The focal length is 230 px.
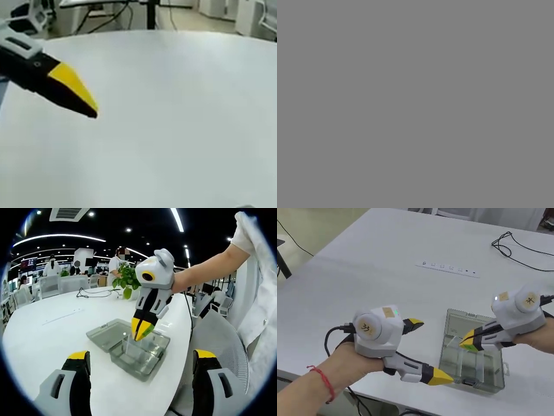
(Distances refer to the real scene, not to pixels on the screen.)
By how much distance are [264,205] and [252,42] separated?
2.339ft

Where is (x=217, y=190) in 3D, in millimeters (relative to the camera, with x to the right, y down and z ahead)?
(99, 96, 247)

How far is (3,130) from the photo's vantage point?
307 mm

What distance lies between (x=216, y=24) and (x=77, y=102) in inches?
172.12

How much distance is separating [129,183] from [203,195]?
0.090 m

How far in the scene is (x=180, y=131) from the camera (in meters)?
0.326

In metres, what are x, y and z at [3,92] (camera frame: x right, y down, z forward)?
(-0.583, -0.079, 0.881)

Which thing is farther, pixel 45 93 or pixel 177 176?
pixel 177 176

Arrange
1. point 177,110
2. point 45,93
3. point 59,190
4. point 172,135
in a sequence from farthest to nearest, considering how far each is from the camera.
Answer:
1. point 177,110
2. point 172,135
3. point 59,190
4. point 45,93

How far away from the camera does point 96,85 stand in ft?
1.359

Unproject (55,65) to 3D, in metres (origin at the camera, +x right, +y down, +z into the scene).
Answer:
(-0.061, -0.031, 0.163)

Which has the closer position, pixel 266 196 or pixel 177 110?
pixel 266 196

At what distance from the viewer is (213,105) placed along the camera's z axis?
15.34 inches

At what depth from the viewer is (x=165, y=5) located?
4.617 m

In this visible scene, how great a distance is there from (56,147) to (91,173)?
2.64 inches

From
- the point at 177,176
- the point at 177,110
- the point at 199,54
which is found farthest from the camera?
the point at 199,54

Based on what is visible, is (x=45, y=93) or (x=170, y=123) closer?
(x=45, y=93)

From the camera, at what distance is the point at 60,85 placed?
0.514ft

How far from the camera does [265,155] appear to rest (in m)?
0.302

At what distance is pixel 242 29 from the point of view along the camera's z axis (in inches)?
135.82

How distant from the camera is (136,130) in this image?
12.64 inches

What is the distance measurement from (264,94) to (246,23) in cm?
351.4
